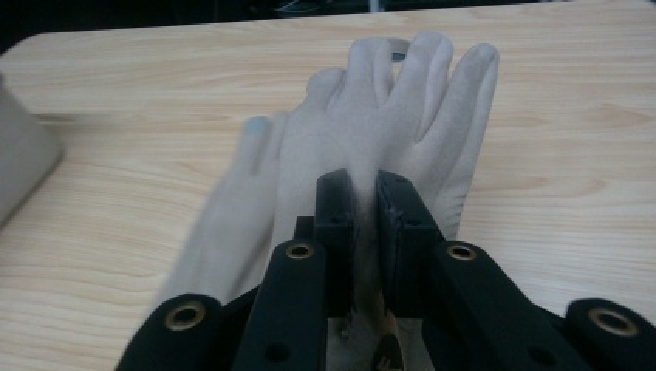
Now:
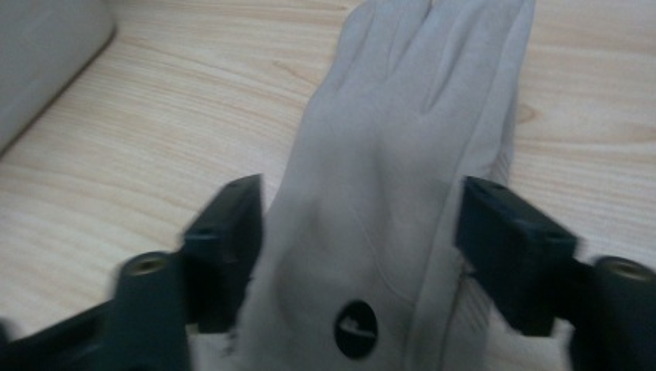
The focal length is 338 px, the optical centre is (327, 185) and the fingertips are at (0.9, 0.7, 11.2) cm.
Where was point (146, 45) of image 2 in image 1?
[86, 162]
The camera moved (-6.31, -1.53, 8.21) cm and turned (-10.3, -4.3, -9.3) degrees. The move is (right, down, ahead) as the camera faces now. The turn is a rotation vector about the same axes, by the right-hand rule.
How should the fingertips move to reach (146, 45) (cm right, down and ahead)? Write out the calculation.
Same point in image 1: (86, 162)
Lens distortion: small
Corrected for the turn = (86, 162) rotated by (10.3, 4.3, 9.3) degrees = (126, 66)
Disparity in y = 66 − 45 = 21 px
Pixels from centre = 66 − 185 = -119 px
Depth = (focal length × move down − pixels from centre × move ahead) / disparity = (338 × (-1.53) − (-119) × 8.21) / 21 = (-517.14 − (-976.99)) / 21 = 459.85 / 21 = 21.9 cm
Right of the camera ≈ -11.9 cm
Down from the camera ≈ -9.2 cm
From the fingertips = (right, down, depth) − fingertips = (-11.9, -9.2, 21.9) − (0.9, 0.7, 11.2) = (-12.8, -9.9, 10.7) cm
Between the fingers? no
